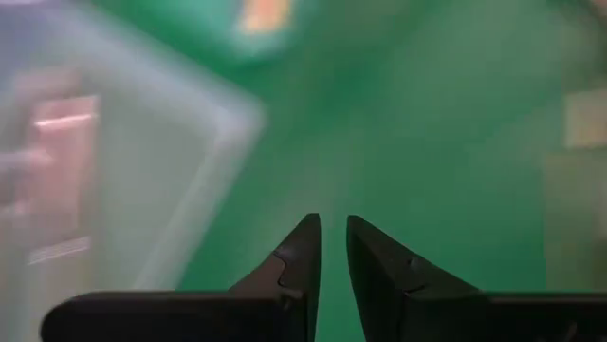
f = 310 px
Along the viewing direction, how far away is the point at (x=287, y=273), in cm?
About 6.5 centimetres from the camera.

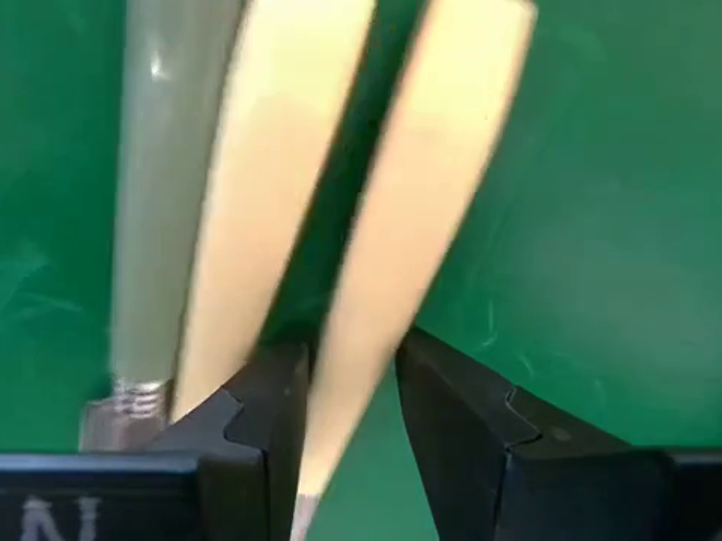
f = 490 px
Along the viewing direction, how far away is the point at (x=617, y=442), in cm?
About 6.5 centimetres from the camera.

